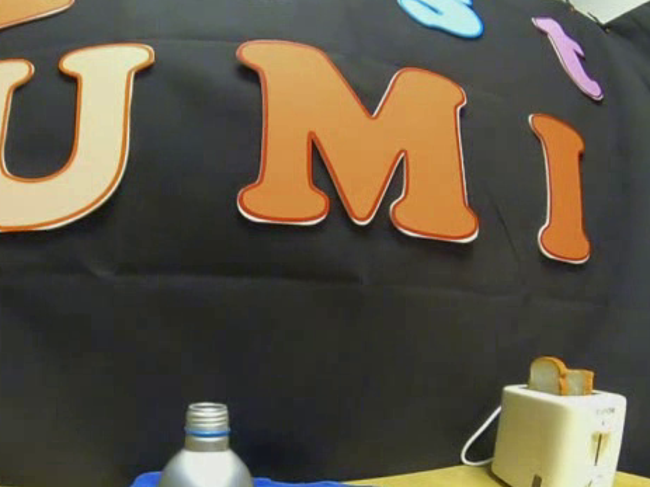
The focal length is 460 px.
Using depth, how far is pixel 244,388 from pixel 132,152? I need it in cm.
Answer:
30.2 cm.
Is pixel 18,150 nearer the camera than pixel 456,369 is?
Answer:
Yes.
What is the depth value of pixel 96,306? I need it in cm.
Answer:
38.8 cm.
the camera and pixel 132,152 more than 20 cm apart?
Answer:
Yes.
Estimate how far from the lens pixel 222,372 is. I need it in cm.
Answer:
42.7 cm.
